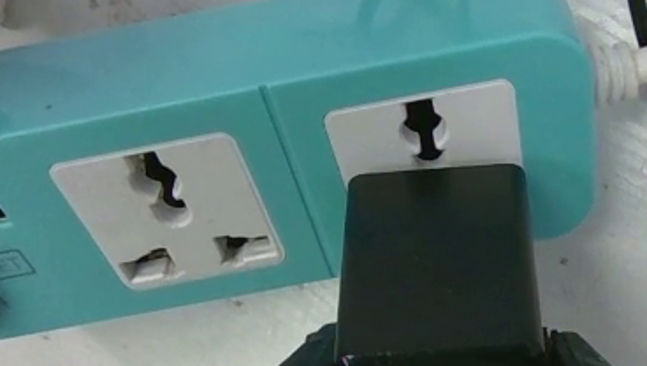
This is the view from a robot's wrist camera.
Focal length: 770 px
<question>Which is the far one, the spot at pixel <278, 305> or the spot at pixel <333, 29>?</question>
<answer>spot at pixel <278, 305></answer>
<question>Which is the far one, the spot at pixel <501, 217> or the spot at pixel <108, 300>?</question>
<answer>spot at pixel <108, 300></answer>
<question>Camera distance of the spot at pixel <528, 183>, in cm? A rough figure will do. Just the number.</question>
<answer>14</answer>
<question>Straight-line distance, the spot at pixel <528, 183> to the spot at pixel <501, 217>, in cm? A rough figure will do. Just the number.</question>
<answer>2</answer>
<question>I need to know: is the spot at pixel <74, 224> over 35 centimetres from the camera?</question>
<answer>No</answer>
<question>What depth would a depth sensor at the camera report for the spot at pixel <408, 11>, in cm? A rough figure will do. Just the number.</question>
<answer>14</answer>
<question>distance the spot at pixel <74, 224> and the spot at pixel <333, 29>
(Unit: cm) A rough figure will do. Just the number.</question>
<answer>6</answer>
